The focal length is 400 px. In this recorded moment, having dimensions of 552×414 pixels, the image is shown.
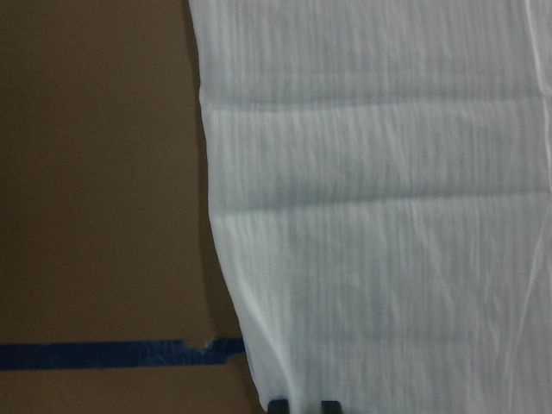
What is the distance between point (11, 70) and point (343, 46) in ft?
0.435

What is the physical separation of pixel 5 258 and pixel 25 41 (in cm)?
8.5

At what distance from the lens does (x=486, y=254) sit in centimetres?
16.7

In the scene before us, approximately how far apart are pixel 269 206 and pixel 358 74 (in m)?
0.067

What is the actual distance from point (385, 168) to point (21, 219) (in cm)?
14.5

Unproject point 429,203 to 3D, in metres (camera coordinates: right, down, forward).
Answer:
(0.064, -0.002, 0.166)

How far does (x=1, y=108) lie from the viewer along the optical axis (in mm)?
154

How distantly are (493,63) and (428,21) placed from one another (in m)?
0.034

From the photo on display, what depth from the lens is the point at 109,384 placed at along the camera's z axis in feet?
0.497

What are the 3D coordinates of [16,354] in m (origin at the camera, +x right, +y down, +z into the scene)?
(-0.097, 0.054, 0.150)

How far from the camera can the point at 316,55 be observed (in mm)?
166

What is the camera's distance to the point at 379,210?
0.165 meters

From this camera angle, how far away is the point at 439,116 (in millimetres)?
169

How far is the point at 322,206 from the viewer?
163 millimetres

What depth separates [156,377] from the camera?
153 mm

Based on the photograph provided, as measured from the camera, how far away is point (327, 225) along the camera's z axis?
163 millimetres

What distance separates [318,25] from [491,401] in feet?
0.562

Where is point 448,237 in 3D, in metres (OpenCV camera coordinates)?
(0.071, 0.012, 0.166)
